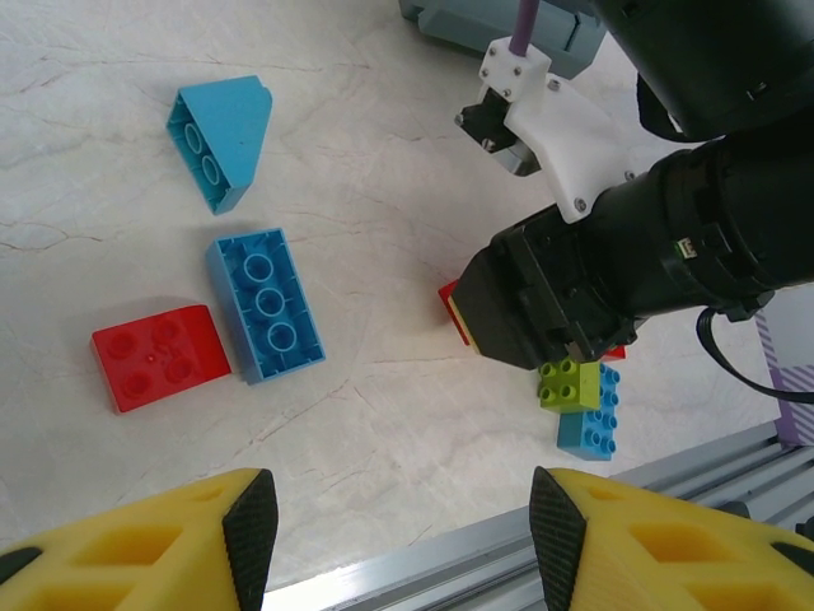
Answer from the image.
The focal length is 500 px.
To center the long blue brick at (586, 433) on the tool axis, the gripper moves 11.9 centimetres to the right and 13.9 centimetres down.
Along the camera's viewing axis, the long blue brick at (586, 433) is 31.7 centimetres out.
